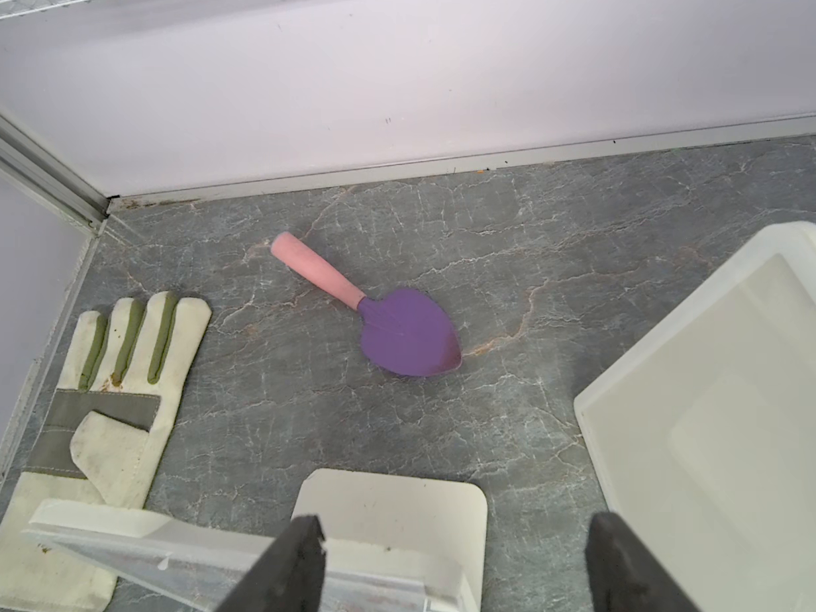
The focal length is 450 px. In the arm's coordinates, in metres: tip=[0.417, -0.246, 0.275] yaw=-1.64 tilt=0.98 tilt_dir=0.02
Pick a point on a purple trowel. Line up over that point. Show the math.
Purple trowel: at (409, 342)
Spot straight below the gripper: (492, 550)
Error right in the image ≈ -0.063 m
Error up in the image ≈ 0.150 m
Image right, in the arm's axes = (cos(yaw), sin(yaw)) = (cos(-1.64), sin(-1.64)) = (-0.069, -0.998)
Image up, in the arm's axes = (-sin(yaw), cos(yaw)) = (0.998, -0.069)
Move = error right * image right + error up * image up = -0.063 * (-0.069, -0.998) + 0.150 * (0.998, -0.069) = (0.154, 0.053) m
New position = tip + move = (0.417, -0.246) + (0.154, 0.053) = (0.571, -0.193) m
Distance to move = sqrt(0.154^2 + 0.053^2) = 0.163 m
Lined up already (within 0.02 m)? 0.163 >= 0.02, so no
